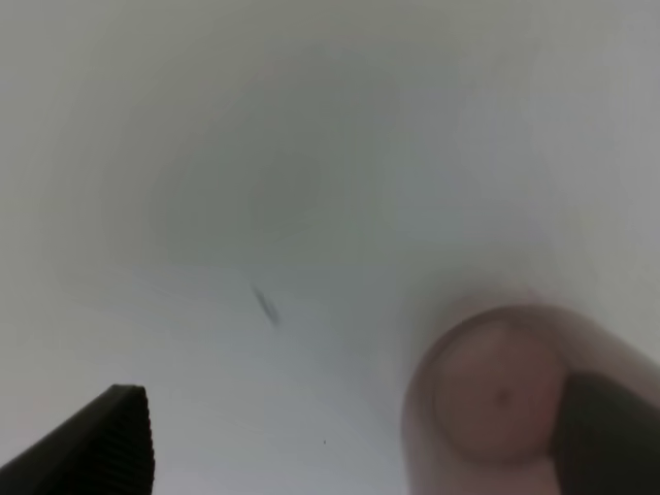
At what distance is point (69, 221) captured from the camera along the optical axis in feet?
0.534

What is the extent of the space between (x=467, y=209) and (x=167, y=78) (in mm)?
82

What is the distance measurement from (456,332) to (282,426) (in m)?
0.056

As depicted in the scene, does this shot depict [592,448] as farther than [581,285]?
No

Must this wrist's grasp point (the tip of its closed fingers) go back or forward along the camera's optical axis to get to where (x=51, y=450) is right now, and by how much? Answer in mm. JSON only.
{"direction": "back", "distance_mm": 30}

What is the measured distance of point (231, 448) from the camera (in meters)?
0.180

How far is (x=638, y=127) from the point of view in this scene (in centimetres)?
15.8

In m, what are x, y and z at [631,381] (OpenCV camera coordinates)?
(0.081, 0.035, 0.173)

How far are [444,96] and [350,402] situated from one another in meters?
0.087

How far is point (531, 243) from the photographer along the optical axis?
166mm

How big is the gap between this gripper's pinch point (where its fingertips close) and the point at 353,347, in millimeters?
49

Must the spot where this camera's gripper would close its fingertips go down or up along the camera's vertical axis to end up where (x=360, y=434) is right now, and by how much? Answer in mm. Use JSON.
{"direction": "down", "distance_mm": 22}

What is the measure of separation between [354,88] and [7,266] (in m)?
0.101

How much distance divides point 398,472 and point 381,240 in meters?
0.070

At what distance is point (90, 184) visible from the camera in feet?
0.526

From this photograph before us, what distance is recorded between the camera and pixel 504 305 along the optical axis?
0.170 metres

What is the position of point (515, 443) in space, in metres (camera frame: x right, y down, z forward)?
(0.050, 0.053, 0.175)

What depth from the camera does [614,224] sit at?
0.540 ft

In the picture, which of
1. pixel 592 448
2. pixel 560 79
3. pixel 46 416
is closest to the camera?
pixel 592 448

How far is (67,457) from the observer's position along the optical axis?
9.2cm

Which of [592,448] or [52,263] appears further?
[52,263]

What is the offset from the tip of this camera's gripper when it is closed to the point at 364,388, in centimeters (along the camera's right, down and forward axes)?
(0.5, 0.8, 5.2)

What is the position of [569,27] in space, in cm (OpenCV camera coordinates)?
(5.6, -5.4, 15.2)

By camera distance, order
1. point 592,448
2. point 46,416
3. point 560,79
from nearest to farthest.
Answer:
point 592,448 → point 560,79 → point 46,416

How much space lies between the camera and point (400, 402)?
0.177 meters

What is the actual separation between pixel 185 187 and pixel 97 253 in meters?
0.029

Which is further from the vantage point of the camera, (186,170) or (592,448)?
(186,170)
